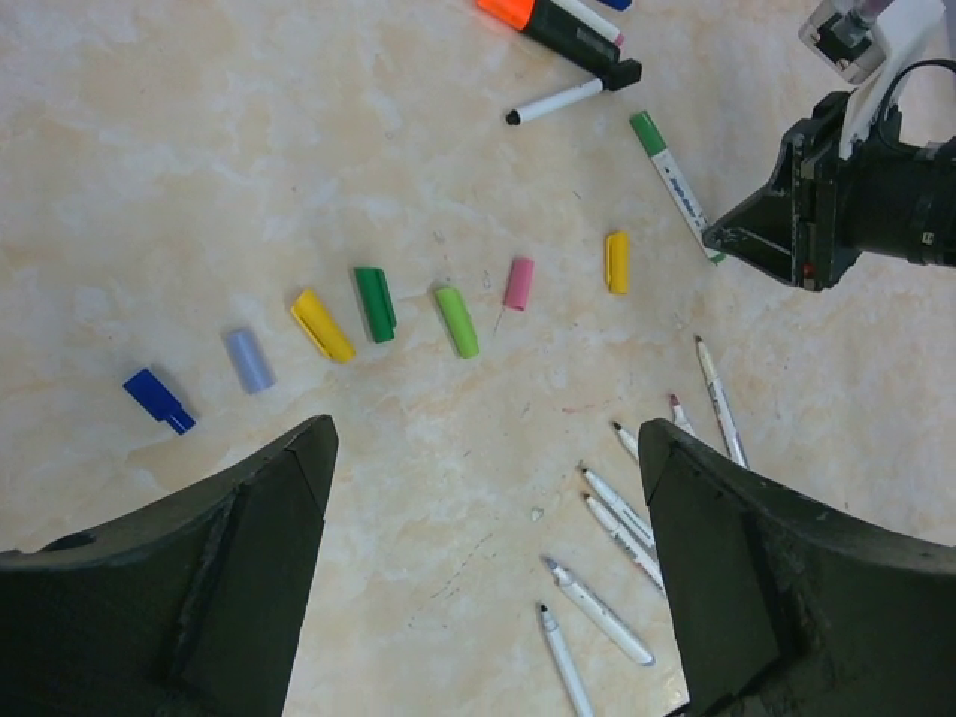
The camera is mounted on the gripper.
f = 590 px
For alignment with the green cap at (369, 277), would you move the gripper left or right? Left.
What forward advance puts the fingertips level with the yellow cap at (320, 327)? Roughly 4.7 in ahead of the tips.
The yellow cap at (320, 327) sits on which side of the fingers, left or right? That's left.
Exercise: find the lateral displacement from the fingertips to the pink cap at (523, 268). About 0.8 in to the right.
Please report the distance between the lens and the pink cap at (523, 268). Estimated at 13.9 in.
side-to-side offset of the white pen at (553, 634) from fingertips For the white pen at (553, 634): 1.6 in to the right.
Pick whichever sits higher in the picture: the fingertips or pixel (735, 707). The fingertips are higher in the picture.
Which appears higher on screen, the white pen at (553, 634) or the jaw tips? The jaw tips are higher in the image.
